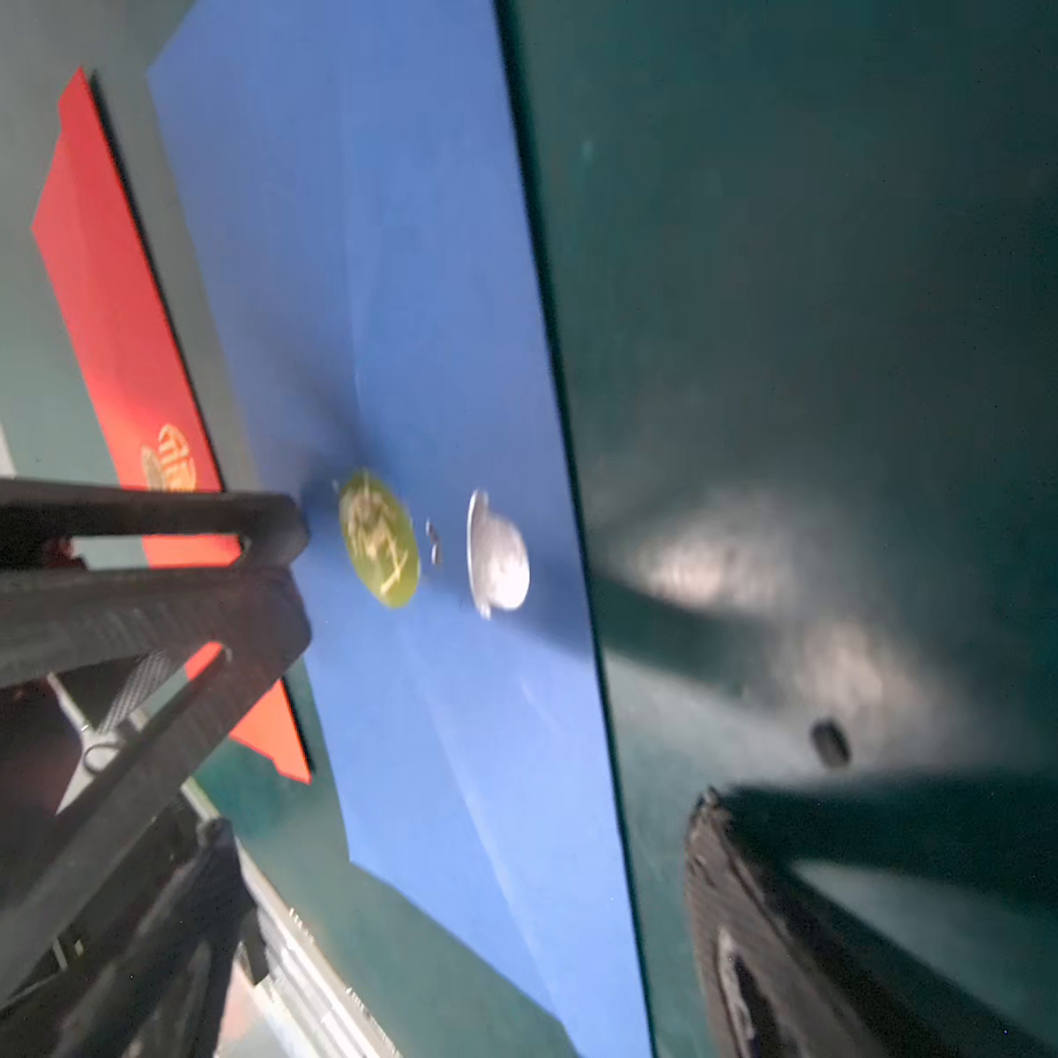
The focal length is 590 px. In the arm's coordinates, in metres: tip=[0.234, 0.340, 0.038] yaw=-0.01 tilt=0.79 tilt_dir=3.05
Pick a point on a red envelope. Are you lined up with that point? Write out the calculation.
Red envelope: pixel (81, 226)
Going straight down, the gripper lands at: (557, 763)
Gap right in the image ≈ -0.210 m
Gap up in the image ≈ 0.090 m
Image right, in the arm's axes = (cos(yaw), sin(yaw)) = (cos(-0.01), sin(-0.01)) = (1.000, -0.010)
Image up, in the arm's axes = (-sin(yaw), cos(yaw)) = (0.010, 1.000)
Move = gap right × image right + gap up × image up = -0.210 × (1.000, -0.010) + 0.090 × (0.010, 1.000) = (-0.209, 0.092) m
Target = tip + move = (0.234, 0.340) + (-0.209, 0.092) = (0.025, 0.432) m
Distance to move = √((-0.209)² + 0.092²) = 0.228 m
Lined up (within 0.02 m)? 0.228 ≥ 0.02, so no
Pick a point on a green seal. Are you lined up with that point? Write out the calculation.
Green seal: pixel (376, 519)
Going straight down, the gripper lands at: (557, 763)
Gap right in the image ≈ -0.051 m
Gap up in the image ≈ 0.031 m
Image right, in the arm's axes = (cos(yaw), sin(yaw)) = (cos(-0.01), sin(-0.01)) = (1.000, -0.010)
Image up, in the arm's axes = (-sin(yaw), cos(yaw)) = (0.010, 1.000)
Move = gap right × image right + gap up × image up = -0.051 × (1.000, -0.010) + 0.031 × (0.010, 1.000) = (-0.051, 0.032) m
Target = tip + move = (0.234, 0.340) + (-0.051, 0.032) = (0.183, 0.372) m
Distance to move = √((-0.051)² + 0.032²) = 0.060 m
Lined up (within 0.02 m)? 0.060 ≥ 0.02, so no
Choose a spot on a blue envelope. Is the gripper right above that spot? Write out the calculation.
Blue envelope: pixel (334, 108)
Going straight down, the gripper lands at: (557, 763)
Gap right in the image ≈ -0.055 m
Gap up in the image ≈ 0.105 m
Image right, in the arm's axes = (cos(yaw), sin(yaw)) = (cos(-0.01), sin(-0.01)) = (1.000, -0.010)
Image up, in the arm's axes = (-sin(yaw), cos(yaw)) = (0.010, 1.000)
Move = gap right × image right + gap up × image up = -0.055 × (1.000, -0.010) + 0.105 × (0.010, 1.000) = (-0.054, 0.106) m
Target = tip + move = (0.234, 0.340) + (-0.054, 0.106) = (0.180, 0.446) m
Distance to move = √((-0.054)² + 0.106²) = 0.119 m
Lined up (within 0.02 m)? 0.119 ≥ 0.02, so no
